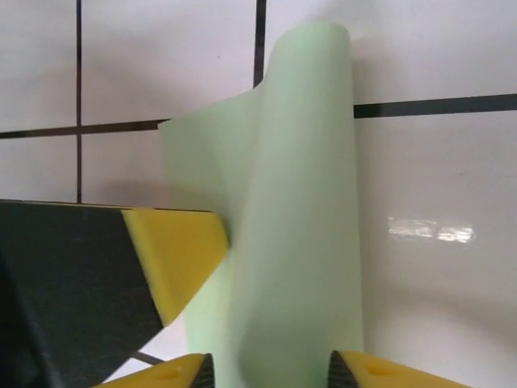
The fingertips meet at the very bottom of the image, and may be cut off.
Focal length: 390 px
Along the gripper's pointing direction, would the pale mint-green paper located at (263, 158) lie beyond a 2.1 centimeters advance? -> Yes.
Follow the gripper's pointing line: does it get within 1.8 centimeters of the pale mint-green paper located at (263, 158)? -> No.
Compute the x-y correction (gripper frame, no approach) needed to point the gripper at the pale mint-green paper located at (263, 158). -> 0.3 centimeters left, then 4.1 centimeters up.
